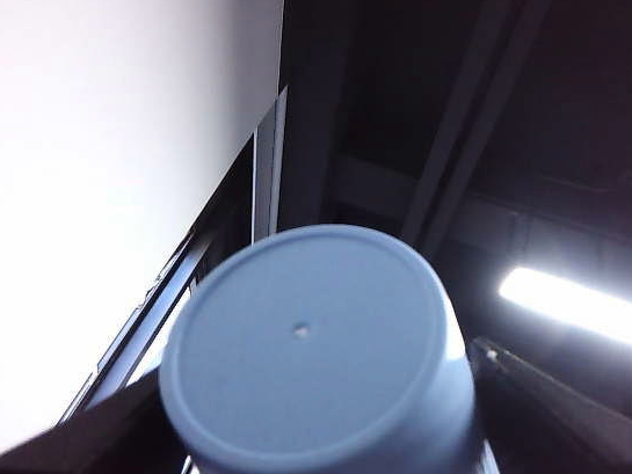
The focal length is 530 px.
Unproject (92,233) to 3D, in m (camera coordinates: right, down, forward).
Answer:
(-0.462, -0.007, 1.116)

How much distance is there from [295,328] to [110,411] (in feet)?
0.12

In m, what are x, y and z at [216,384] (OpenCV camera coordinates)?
(-0.018, 0.027, 0.096)

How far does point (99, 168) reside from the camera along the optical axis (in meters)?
1.06

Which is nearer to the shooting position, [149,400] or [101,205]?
[149,400]

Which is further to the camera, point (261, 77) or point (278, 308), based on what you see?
point (261, 77)

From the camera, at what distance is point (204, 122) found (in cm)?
146.5

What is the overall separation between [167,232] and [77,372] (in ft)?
1.38

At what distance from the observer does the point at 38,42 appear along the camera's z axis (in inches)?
31.61

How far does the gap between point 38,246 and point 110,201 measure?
0.20 meters

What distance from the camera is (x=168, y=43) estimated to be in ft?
3.76

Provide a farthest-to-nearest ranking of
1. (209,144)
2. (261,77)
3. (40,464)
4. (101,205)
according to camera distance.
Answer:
(261,77) → (209,144) → (101,205) → (40,464)

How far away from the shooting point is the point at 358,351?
95 millimetres

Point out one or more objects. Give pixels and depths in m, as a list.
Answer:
- blue cup held aloft (307, 344): 0.098 m

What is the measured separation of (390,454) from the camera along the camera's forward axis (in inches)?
3.29

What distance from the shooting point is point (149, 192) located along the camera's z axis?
1289 millimetres

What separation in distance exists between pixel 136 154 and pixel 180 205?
1.109 feet

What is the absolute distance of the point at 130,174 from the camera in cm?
117.4
